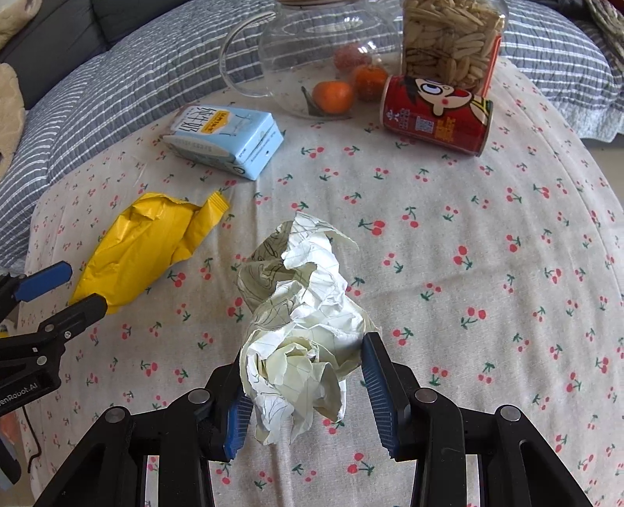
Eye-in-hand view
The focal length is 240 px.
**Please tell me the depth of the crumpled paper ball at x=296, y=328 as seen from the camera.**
99 mm.

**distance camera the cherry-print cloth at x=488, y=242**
172 mm.

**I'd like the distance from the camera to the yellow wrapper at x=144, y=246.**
172 mm.

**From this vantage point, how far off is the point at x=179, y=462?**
48 mm.

